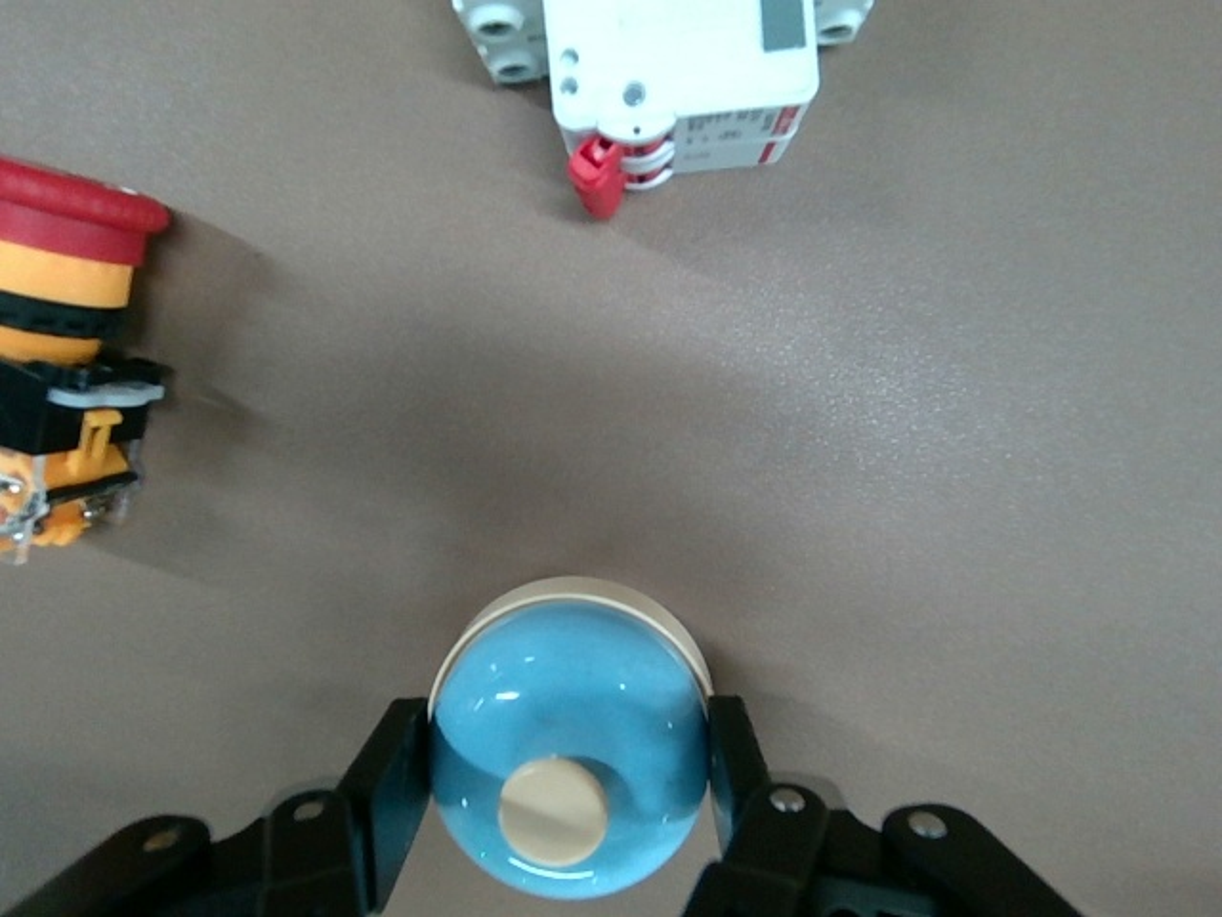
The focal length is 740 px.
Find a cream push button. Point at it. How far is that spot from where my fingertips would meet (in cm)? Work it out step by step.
Where the fingertips would meet: at (566, 730), depth ≈ 16.4 cm
Cream push button: at (569, 765), depth ≈ 13.0 cm
Ahead = object depth - fingertip depth = 13.0 - 16.4 = -3.4 cm
Right of the fingertips ≈ 0.3 cm
Down from the fingertips ≈ -0.6 cm
Straight-line distance = √(ahead² + right² + down²) = √((-3.4)² + 0.3² + (-0.6)²) = 3.5 cm
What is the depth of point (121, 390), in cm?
15.2
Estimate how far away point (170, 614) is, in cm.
17.3
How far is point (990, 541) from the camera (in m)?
0.161
